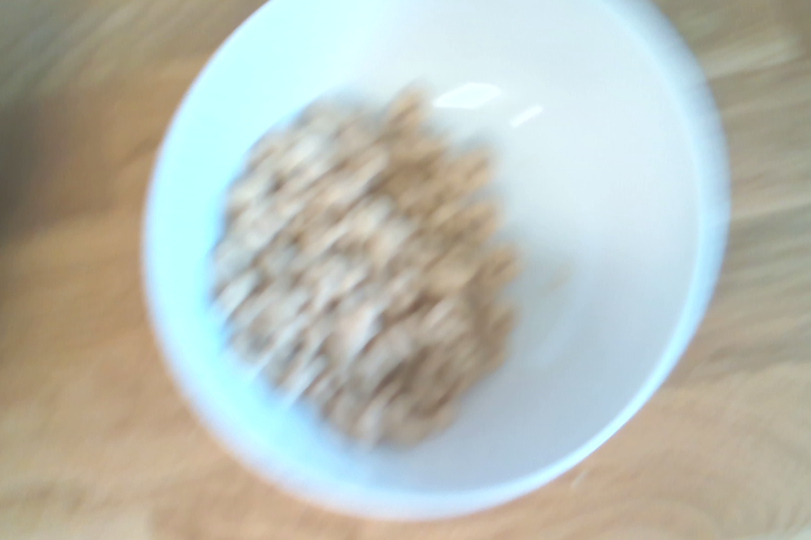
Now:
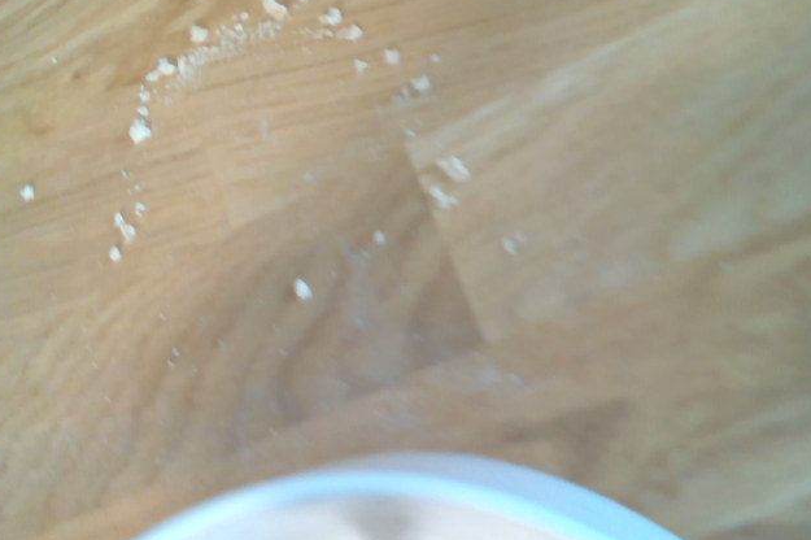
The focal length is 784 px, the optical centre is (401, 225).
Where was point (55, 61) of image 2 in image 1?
out of view
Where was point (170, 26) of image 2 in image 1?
out of view
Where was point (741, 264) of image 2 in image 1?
out of view
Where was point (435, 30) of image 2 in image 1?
out of view
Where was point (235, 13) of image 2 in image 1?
out of view
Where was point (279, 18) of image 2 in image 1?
out of view
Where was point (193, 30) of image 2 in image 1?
out of view
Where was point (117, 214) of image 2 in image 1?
out of view
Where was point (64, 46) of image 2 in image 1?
out of view
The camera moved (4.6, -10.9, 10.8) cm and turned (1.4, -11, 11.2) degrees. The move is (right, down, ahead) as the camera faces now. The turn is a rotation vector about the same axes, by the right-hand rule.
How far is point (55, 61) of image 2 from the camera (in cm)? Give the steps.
Match in image 1: out of view, so can't triangulate
Estimated depth ≈ 22.6 cm
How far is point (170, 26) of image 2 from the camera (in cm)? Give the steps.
Match in image 1: out of view, so can't triangulate
Estimated depth ≈ 21.6 cm
